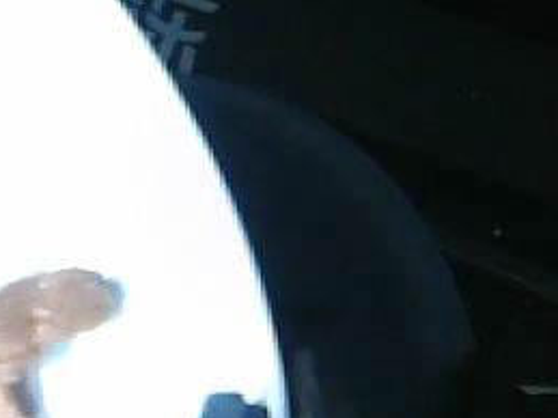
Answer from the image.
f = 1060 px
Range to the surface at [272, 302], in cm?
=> 17.6 centimetres
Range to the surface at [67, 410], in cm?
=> 13.5 centimetres
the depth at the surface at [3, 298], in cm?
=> 13.6 centimetres
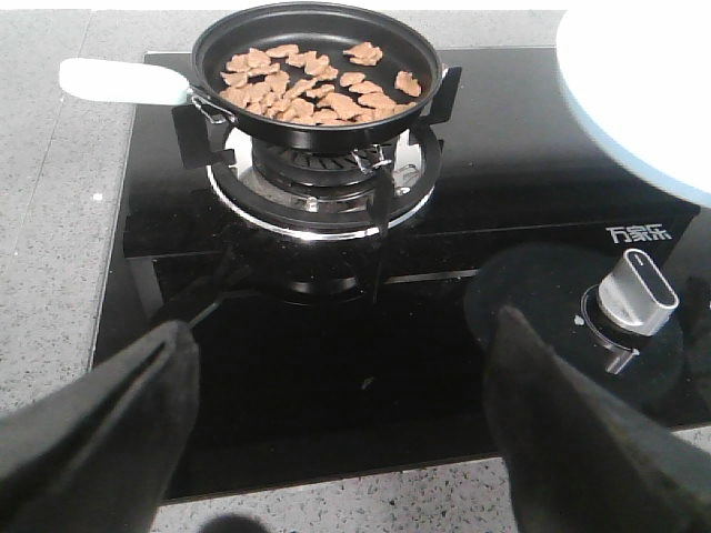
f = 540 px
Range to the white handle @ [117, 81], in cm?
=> 28.3 centimetres
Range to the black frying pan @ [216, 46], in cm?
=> 38.2 centimetres
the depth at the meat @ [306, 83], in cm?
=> 37.0 centimetres
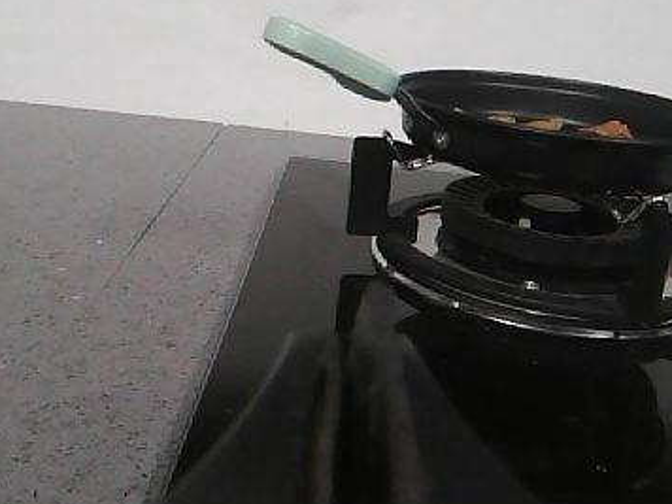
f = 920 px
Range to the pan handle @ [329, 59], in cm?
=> 37.8 centimetres
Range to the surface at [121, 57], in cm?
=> 73.1 centimetres
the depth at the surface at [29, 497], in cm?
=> 27.9 centimetres
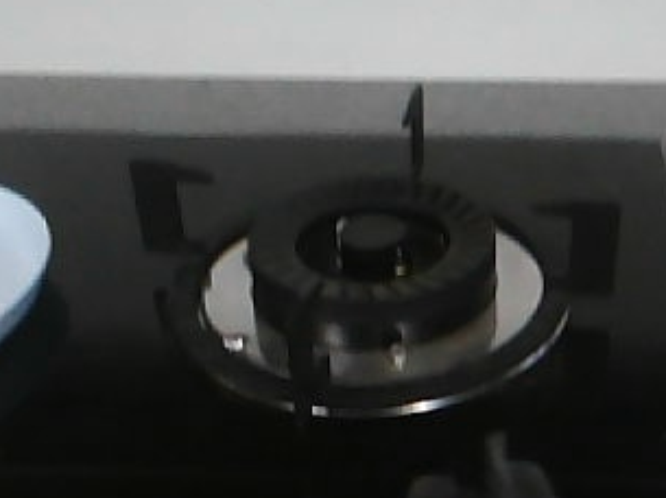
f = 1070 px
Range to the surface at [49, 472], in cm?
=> 40.9 centimetres
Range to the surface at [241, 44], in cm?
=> 73.8 centimetres
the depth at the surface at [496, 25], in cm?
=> 70.4 centimetres
